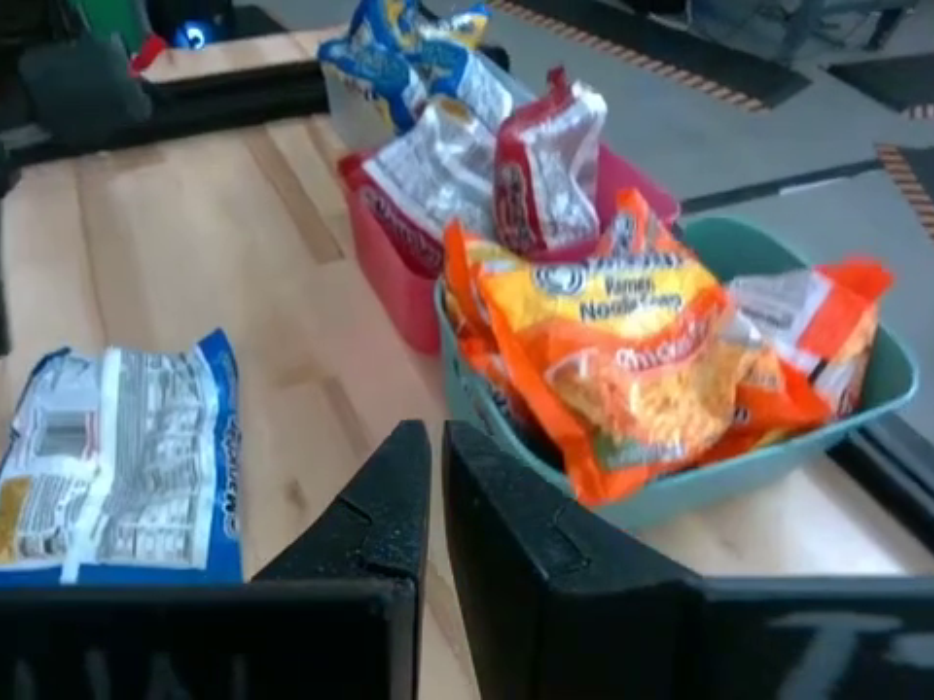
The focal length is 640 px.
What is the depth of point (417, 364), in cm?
38.3
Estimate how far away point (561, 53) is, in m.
2.817
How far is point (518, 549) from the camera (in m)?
0.067
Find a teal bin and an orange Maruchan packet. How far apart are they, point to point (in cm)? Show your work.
Teal bin: at (738, 251), depth ≈ 35.6 cm
Orange Maruchan packet: at (627, 360), depth ≈ 27.2 cm
Gap in the image plane ≈ 11.1 cm
Depth gap = 35.6 - 27.2 = 8.4 cm
Distance = sqrt(gap in the image plane^2 + depth gap^2) = sqrt(11.1^2 + 8.4^2) = 13.9 cm
